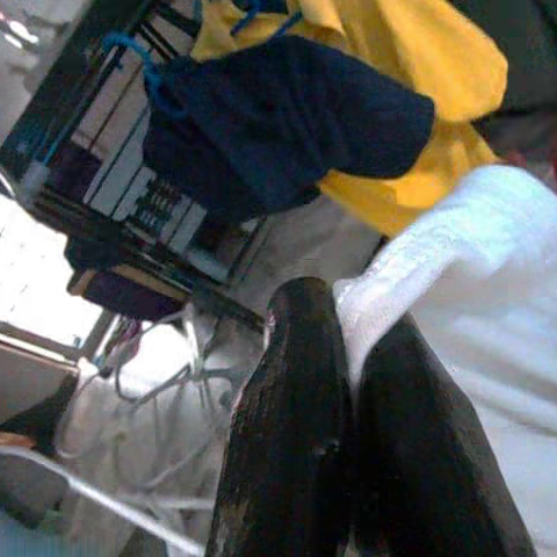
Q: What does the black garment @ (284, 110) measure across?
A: about 23.9 cm
